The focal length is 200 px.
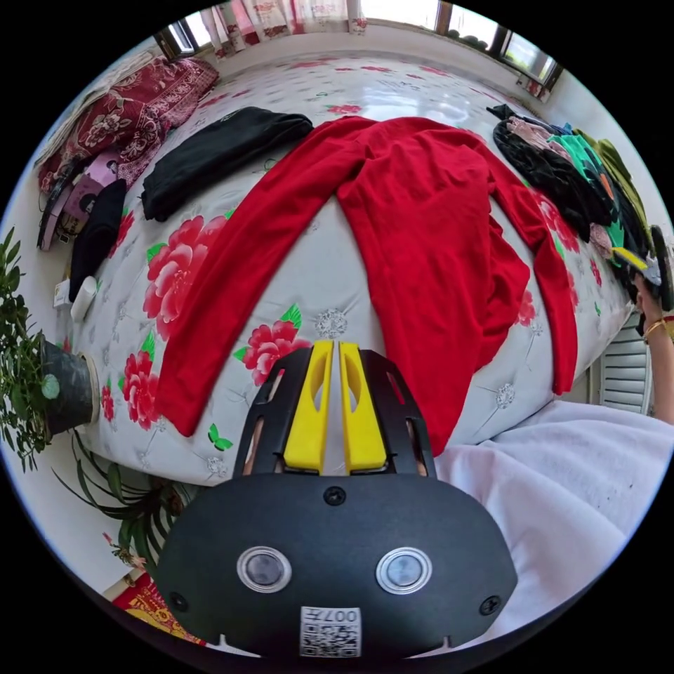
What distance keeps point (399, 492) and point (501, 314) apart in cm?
24.3

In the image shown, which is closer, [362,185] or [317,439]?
[317,439]

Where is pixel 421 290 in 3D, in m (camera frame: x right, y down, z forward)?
(0.092, -0.057, 0.207)

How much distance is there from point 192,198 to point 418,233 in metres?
0.38

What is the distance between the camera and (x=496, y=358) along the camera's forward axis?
7.76 inches

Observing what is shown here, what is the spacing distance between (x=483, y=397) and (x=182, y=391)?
14.89 inches

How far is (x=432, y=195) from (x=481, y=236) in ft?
0.29

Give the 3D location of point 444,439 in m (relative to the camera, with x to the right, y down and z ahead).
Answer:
(0.117, 0.109, 0.186)

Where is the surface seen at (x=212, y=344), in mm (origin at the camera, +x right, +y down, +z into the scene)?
(-153, 4, 208)

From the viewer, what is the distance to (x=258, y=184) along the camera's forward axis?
224 millimetres

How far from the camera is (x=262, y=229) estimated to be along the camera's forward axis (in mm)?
216

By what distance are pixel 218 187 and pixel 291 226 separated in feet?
0.62

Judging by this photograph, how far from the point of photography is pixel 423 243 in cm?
21.0

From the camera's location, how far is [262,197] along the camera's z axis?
221mm

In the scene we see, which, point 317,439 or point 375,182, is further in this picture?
point 375,182

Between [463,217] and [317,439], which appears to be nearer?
[317,439]

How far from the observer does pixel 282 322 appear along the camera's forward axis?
21.6 cm

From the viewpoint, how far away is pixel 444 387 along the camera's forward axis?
7.65 inches

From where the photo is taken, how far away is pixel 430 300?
20.6 centimetres

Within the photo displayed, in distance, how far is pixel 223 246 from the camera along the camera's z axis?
0.21 m

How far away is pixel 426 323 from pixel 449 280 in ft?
0.21
